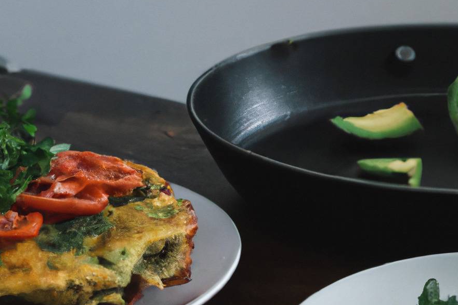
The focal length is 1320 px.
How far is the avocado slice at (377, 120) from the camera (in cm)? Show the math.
Edge pixels: (340, 129), (413, 113)
Physical size ≈ 5.4 cm
Apparent size = √((413 - 340)² + (129 - 113)²) = 75 px
Distance = focal length × physical size / apparent size = 1320 × 5.4 / 75 = 95.0 cm
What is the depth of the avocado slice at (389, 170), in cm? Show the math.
Edge pixels: (359, 168), (422, 168)
Physical size ≈ 4.2 cm
Apparent size = 422 - 359 = 63 px
Distance = focal length × physical size / apparent size = 1320 × 4.2 / 63 = 88.0 cm
